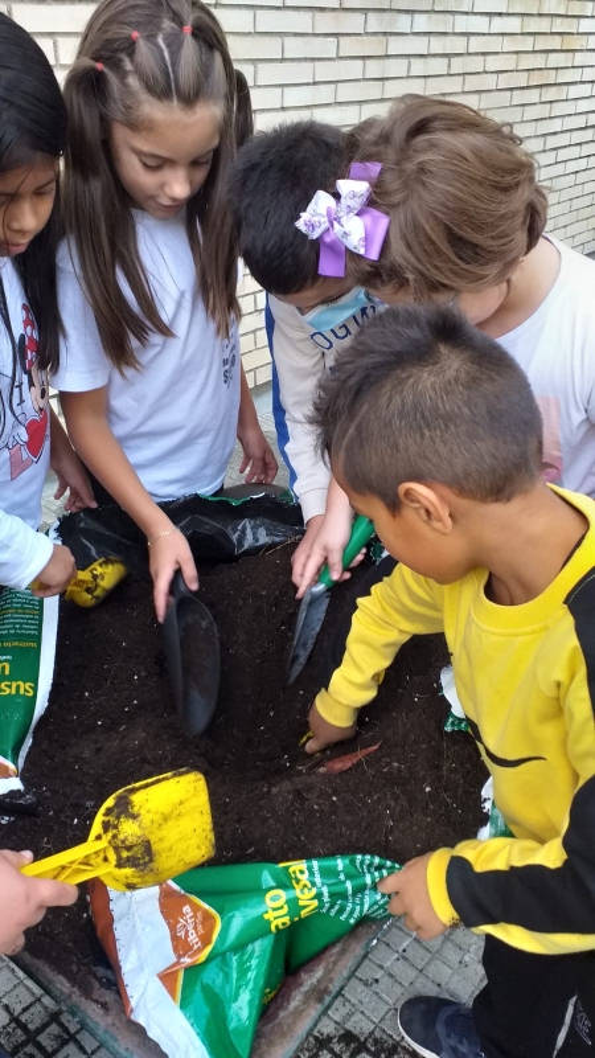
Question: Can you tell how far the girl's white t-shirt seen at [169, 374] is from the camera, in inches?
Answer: 55.5 in.

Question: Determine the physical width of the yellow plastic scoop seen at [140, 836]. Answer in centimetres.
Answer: 9.8 cm.

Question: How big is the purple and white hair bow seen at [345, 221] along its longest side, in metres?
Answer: 0.132 m.

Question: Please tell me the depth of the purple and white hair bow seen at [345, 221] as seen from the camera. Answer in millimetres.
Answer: 1056 mm.

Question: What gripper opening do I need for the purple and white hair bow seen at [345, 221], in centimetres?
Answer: 9.0 cm.

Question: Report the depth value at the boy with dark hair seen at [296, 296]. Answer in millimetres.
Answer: 1187 mm.

